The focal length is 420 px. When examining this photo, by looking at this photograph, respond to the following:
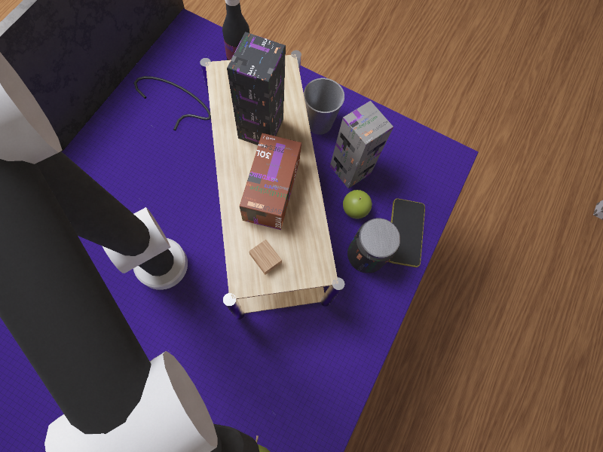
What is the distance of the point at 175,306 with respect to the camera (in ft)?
2.859

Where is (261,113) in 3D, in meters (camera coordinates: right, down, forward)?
(-0.064, -0.181, 0.677)

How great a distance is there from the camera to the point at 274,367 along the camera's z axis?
84.5 cm

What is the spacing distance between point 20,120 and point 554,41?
2.430 m

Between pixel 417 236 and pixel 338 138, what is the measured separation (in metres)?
0.284

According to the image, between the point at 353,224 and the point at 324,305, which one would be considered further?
the point at 353,224

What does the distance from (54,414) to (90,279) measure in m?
0.694

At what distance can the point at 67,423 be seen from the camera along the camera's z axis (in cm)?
28.5

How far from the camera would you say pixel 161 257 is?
78.4 centimetres

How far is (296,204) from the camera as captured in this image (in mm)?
750

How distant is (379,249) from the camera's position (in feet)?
2.619

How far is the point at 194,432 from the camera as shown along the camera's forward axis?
11.12 inches

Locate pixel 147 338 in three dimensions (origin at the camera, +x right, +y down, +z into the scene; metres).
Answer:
(-0.310, 0.227, 0.848)

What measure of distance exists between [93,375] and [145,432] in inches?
2.00

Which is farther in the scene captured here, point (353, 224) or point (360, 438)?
point (360, 438)

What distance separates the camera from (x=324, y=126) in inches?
38.52

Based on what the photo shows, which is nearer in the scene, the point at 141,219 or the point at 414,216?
the point at 141,219
